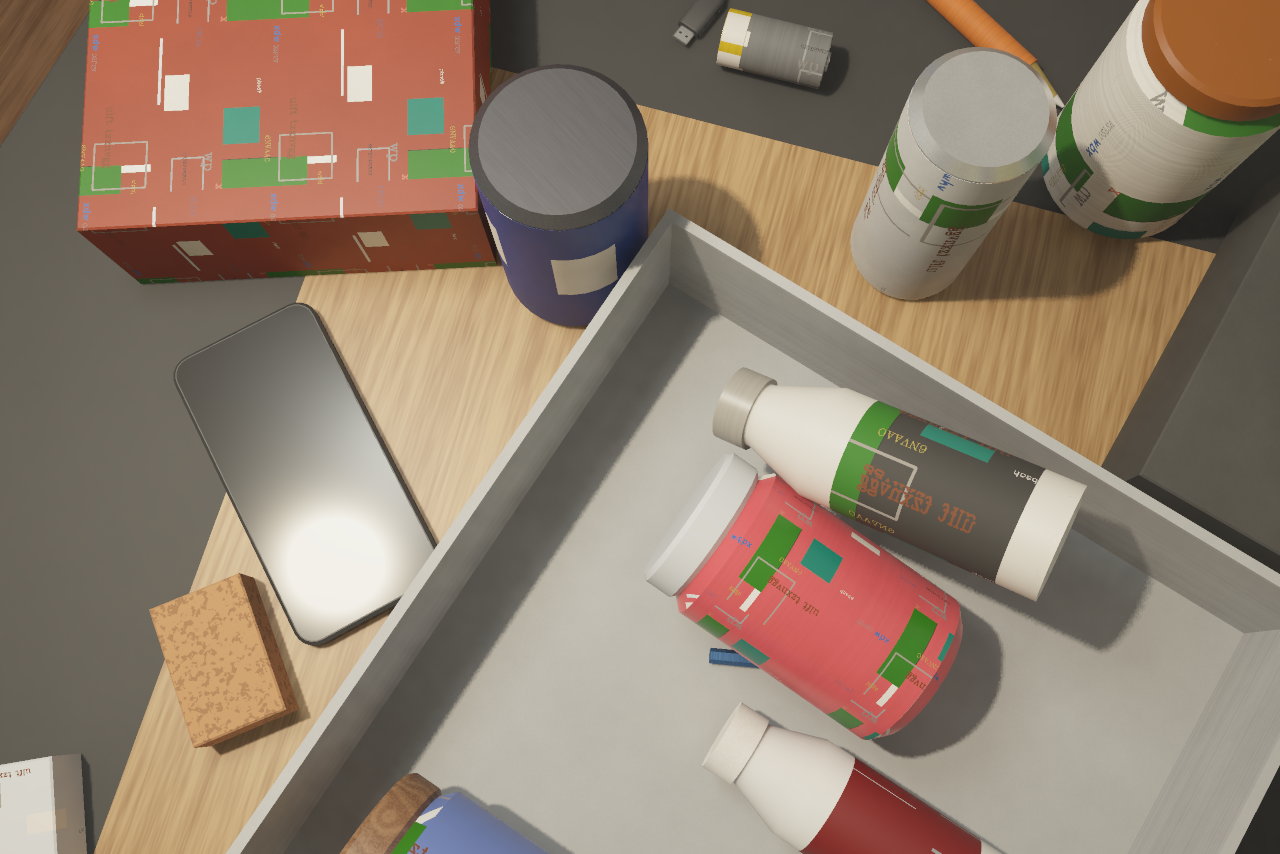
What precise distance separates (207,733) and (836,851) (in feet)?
0.838

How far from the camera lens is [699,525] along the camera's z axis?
443 millimetres

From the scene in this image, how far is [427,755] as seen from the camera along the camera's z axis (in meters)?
0.503

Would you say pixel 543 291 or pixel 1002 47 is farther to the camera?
pixel 1002 47

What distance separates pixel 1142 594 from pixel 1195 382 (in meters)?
0.099

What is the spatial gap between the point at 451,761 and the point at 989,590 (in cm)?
24.0

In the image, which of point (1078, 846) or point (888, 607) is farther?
point (1078, 846)

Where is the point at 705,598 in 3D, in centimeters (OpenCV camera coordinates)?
(2.4, 6.4, 44.8)

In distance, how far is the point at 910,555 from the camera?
521 millimetres

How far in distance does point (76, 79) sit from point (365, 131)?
0.595 feet

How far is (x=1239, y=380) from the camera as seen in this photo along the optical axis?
47.4 centimetres

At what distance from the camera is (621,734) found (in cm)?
50.4

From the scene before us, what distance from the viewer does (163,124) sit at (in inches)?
19.68

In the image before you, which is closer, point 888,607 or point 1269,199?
point 888,607

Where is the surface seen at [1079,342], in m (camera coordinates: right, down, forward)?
(0.200, -0.038, 0.545)

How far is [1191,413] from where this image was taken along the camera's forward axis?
47.1 centimetres

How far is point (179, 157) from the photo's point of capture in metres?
0.497
